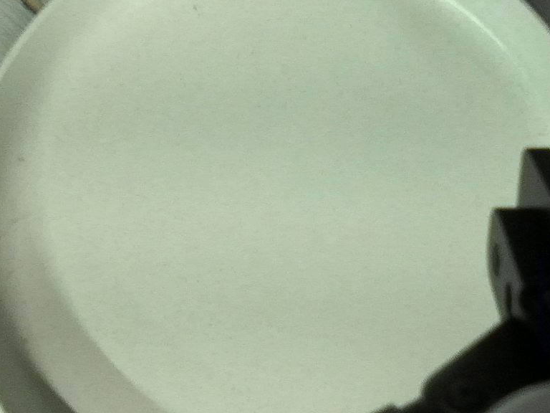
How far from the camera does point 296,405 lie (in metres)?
0.30

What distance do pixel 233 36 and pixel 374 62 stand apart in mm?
59

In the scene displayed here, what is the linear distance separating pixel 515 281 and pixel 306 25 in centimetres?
21.0

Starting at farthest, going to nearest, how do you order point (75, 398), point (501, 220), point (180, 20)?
1. point (180, 20)
2. point (75, 398)
3. point (501, 220)

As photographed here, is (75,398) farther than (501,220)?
Yes

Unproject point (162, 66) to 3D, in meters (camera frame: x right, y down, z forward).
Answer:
(-0.043, -0.055, 0.305)

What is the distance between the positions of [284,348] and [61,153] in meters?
0.11

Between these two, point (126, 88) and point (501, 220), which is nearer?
point (501, 220)

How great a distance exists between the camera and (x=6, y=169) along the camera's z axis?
0.29 meters

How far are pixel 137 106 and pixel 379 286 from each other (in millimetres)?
118

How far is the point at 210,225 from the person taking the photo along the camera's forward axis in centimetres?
30.2

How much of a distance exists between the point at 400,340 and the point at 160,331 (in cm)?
9.5

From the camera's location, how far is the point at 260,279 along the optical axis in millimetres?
303

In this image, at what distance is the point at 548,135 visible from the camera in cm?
32.0

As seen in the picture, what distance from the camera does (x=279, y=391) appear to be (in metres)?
0.30

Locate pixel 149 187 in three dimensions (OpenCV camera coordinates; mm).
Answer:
(-47, -7, 300)

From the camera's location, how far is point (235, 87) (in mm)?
308

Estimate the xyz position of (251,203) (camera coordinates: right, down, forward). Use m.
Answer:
(-0.009, -0.001, 0.305)

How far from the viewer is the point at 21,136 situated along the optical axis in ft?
0.95

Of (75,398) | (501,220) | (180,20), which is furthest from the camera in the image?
(180,20)

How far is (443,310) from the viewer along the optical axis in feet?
1.02

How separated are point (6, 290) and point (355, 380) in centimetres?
13.4

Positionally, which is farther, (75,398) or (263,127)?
(263,127)
